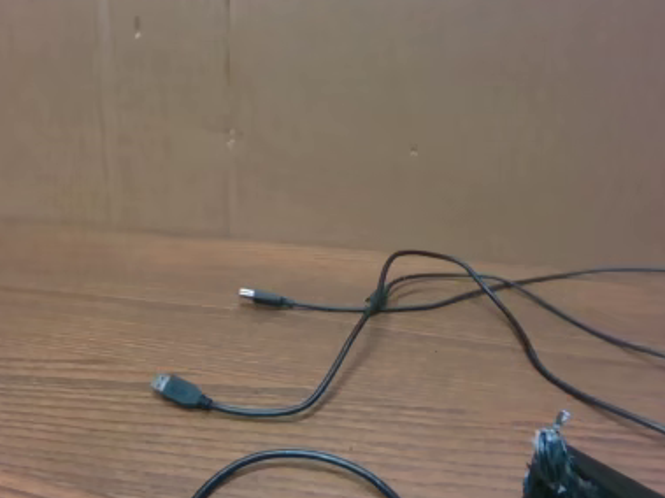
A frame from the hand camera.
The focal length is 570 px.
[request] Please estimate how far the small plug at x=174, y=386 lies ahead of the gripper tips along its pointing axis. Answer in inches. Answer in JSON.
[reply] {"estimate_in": 9.9}
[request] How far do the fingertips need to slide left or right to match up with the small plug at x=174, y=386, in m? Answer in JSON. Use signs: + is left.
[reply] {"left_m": 0.056}
